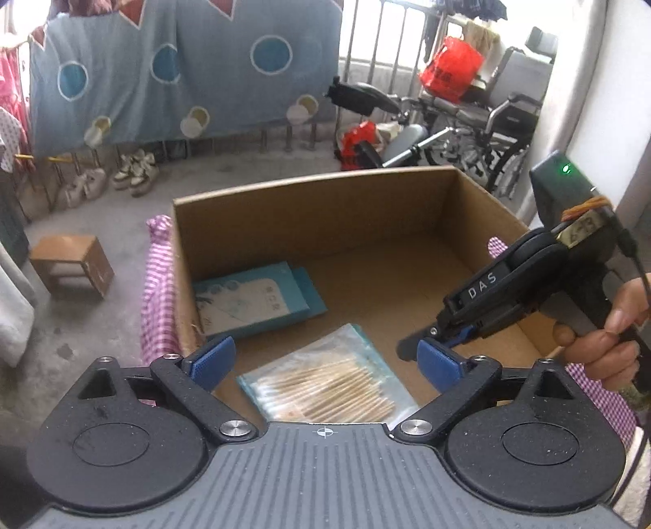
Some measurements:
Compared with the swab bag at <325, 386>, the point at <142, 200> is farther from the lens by 98 centimeters.
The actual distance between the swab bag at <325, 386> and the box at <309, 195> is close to 20 centimeters.
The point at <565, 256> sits 14 centimeters from the camera.
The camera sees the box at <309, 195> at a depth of 32 centimeters.
